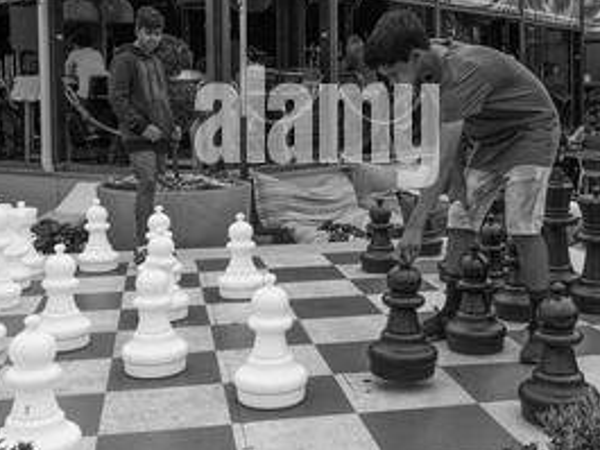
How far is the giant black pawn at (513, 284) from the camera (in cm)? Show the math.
Edge pixels: (508, 239), (523, 323)
True size ≈ 37.2 cm
Apparent size = √((523 − 508)² + (323 − 239)²) = 85 px
Focal length ≈ 820 px
Distance = focal length × true size / apparent size = 820 × 37.2 / 85 = 358.9 cm
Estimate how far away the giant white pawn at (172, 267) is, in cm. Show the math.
Edge pixels: (151, 234), (180, 320)
True size ≈ 38.8 cm
Apparent size = √((180 − 151)² + (320 − 234)²) = 91 px
Distance = focal length × true size / apparent size = 820 × 38.8 / 91 = 349.6 cm
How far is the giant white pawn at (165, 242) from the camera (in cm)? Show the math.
Edge pixels: (156, 206), (176, 288)
True size ≈ 39.3 cm
Apparent size = √((176 − 156)² + (288 − 206)²) = 84 px
Distance = focal length × true size / apparent size = 820 × 39.3 / 84 = 383.6 cm
